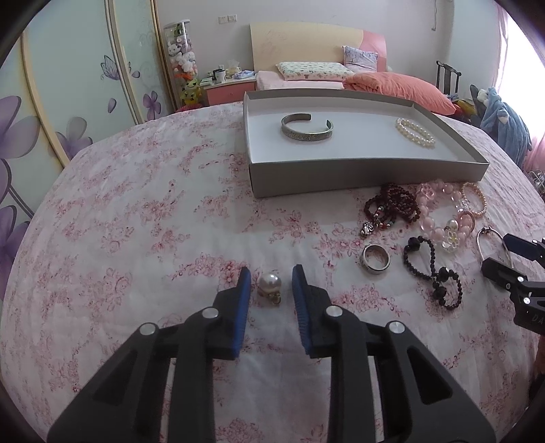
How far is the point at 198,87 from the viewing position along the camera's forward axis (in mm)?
1556

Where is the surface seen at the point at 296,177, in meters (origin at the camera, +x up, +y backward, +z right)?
(0.034, -0.157, 0.019)

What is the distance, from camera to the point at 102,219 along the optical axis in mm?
169

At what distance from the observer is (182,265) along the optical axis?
0.135 m

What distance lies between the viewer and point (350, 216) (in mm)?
156

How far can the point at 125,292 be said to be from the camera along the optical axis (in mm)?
121

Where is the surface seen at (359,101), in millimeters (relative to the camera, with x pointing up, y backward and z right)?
(208, -291, 151)

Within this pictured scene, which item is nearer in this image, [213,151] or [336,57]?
[213,151]

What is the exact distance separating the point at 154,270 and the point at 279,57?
2.169 m

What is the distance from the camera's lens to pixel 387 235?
0.470 feet

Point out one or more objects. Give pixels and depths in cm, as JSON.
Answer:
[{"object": "pink floral bedspread", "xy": [136, 222], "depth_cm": 16.3}]

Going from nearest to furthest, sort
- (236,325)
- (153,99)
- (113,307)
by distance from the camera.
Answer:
(236,325), (113,307), (153,99)

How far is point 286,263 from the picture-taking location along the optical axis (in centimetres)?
13.4

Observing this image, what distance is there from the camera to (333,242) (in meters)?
0.143

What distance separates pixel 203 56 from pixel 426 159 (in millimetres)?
2210

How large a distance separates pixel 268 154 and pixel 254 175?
70 millimetres

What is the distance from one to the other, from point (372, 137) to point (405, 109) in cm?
17.2

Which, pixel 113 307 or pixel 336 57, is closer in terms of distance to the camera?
pixel 113 307
